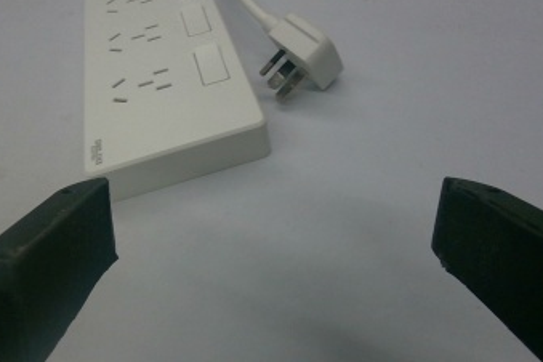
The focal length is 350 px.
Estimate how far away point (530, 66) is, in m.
0.184
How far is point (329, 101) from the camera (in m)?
0.190
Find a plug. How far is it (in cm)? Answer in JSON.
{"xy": [311, 61], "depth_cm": 16.9}
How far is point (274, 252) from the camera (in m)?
0.147
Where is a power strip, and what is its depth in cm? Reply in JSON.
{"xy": [175, 122], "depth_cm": 16.5}
